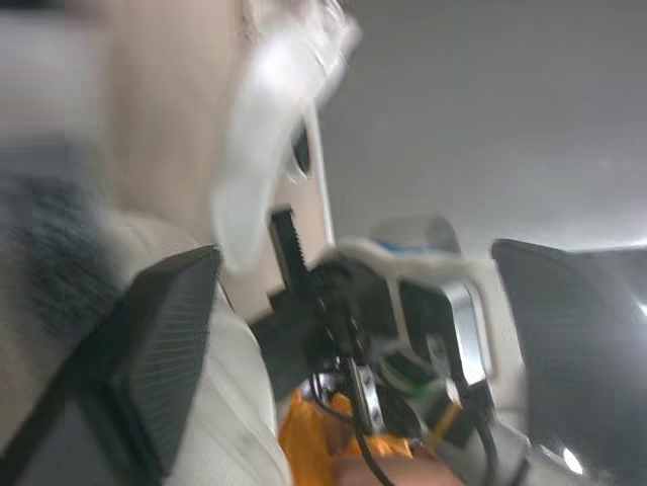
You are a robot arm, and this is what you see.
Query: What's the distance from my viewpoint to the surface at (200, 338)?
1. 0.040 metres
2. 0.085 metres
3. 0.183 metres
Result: 2. 0.085 metres
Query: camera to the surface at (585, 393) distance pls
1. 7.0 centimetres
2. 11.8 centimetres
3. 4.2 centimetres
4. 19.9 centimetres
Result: 1. 7.0 centimetres
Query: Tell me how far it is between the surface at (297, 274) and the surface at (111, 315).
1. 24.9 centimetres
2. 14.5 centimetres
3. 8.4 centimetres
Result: 2. 14.5 centimetres
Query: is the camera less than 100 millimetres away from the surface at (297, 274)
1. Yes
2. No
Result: 2. No
